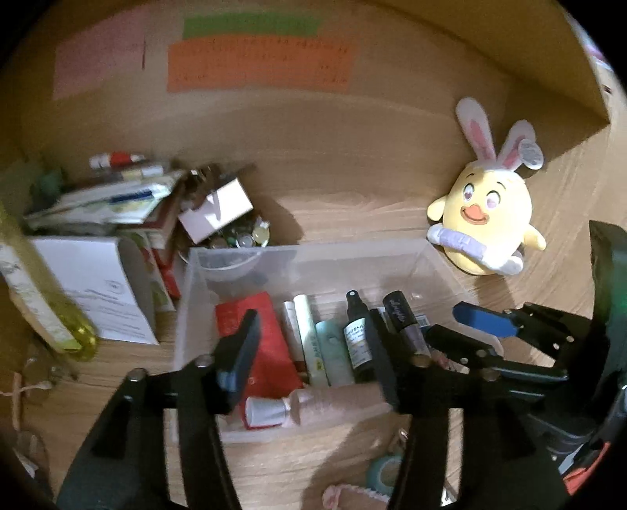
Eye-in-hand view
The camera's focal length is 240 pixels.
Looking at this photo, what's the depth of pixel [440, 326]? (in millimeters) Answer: I'd say 148 mm.
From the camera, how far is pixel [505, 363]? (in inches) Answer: 3.7 in.
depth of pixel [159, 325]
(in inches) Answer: Around 8.6 in.
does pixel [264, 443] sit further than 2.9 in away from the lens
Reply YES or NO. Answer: YES
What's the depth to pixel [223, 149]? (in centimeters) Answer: That's 25.0 cm.
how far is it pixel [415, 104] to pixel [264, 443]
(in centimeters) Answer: That's roughly 42.0 cm.
